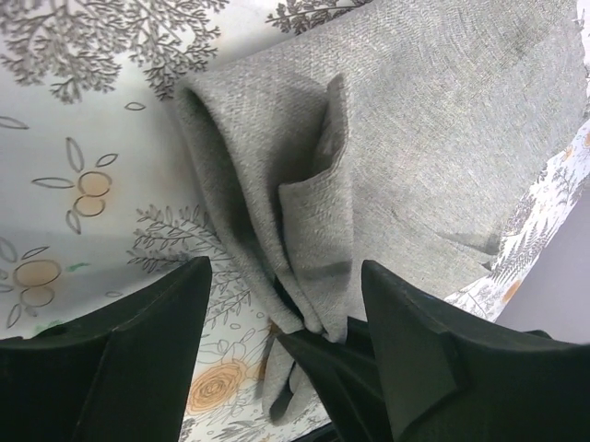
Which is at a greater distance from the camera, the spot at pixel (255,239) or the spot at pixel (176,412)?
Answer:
The spot at pixel (255,239).
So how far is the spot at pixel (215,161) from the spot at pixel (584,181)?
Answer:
About 50.2 centimeters.
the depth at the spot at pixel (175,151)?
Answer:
About 12.7 centimeters.
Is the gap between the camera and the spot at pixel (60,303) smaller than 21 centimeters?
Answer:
Yep.
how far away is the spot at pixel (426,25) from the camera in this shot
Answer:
About 15.0 centimeters.
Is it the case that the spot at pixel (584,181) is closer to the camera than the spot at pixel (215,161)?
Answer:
Nope.
